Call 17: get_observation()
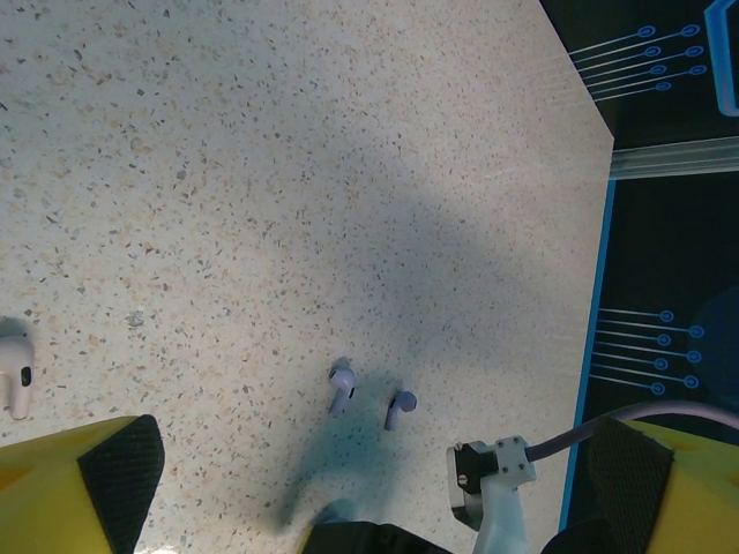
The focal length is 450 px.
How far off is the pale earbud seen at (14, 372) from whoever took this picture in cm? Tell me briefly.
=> That's 16.2 centimetres.
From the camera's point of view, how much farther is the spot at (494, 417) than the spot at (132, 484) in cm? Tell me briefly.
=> The gap is 38.8 centimetres.
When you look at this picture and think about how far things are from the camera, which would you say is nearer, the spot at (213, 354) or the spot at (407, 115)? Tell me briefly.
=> Going with the spot at (213, 354).
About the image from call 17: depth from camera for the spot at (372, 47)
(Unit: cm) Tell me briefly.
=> The camera is 30.7 centimetres from the spot at (372, 47).
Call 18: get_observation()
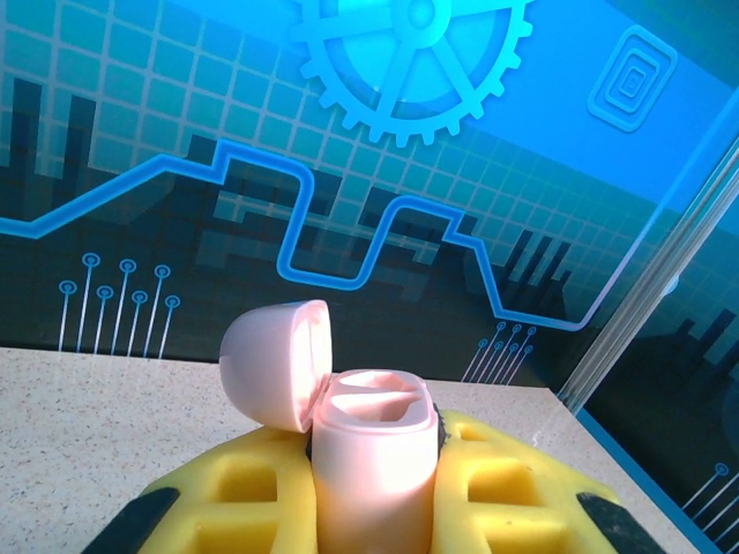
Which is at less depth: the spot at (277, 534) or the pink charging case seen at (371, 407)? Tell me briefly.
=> The spot at (277, 534) is the nearer one.
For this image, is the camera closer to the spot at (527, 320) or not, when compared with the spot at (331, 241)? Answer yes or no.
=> no
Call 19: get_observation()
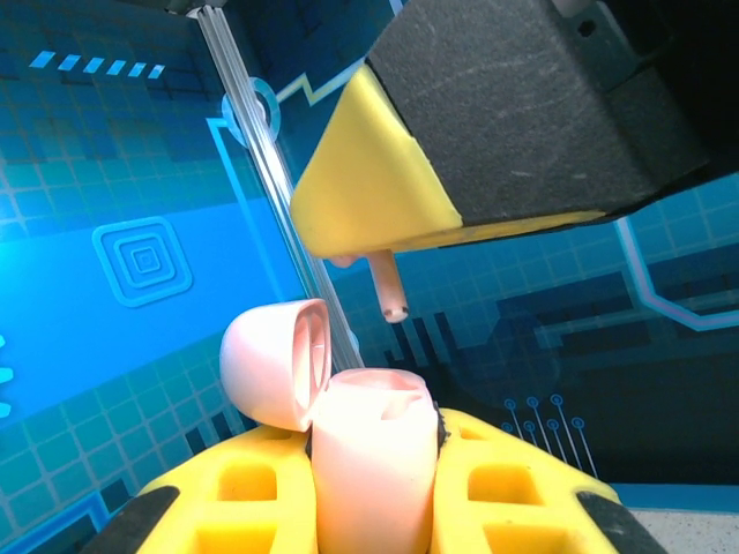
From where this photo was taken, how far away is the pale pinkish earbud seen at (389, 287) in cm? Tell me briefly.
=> I'd estimate 10.0 centimetres.
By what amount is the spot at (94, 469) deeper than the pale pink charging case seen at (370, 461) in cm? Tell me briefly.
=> That's about 44.6 centimetres.
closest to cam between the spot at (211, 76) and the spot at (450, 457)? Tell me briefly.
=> The spot at (450, 457) is closest.
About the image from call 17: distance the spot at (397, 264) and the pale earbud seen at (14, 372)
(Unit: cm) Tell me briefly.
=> I'd say 23.7 centimetres.
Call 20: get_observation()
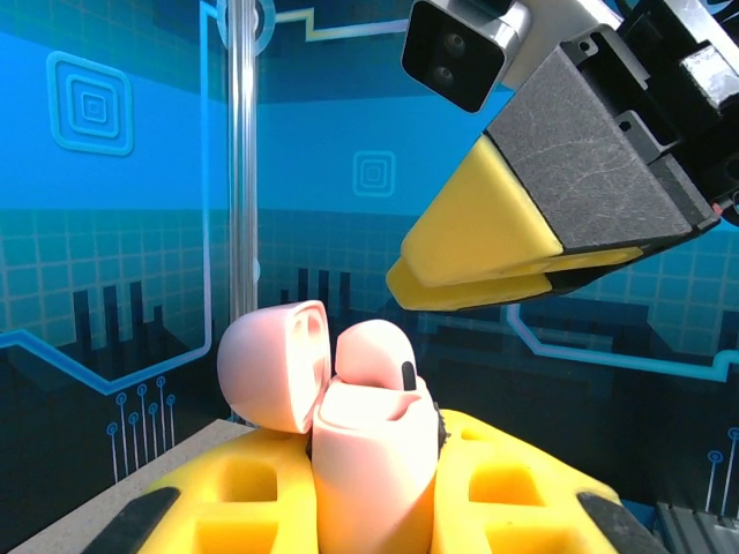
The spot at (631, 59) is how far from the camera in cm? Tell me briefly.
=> It's about 12.2 centimetres away.
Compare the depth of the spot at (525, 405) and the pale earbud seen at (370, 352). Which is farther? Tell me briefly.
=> Probably the spot at (525, 405).
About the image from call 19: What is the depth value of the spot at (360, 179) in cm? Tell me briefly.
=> Around 8.8 centimetres.
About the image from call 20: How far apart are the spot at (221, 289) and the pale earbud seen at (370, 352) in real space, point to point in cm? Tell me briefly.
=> That's roughly 79.7 centimetres.
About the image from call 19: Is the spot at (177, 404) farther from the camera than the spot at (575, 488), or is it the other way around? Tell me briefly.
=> Looks like the spot at (177, 404).
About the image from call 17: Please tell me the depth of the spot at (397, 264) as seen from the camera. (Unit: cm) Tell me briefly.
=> Somewhere near 34.0 centimetres.
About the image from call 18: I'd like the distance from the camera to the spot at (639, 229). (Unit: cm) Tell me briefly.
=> Somewhere near 75.9 centimetres.
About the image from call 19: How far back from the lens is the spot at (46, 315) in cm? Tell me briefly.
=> It's about 51.2 centimetres away.
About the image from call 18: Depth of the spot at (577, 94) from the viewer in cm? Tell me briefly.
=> I'd say 59.5 centimetres.
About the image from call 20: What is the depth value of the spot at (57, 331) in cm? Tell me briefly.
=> Approximately 56.5 centimetres.
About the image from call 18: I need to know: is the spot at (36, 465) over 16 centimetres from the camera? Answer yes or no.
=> yes
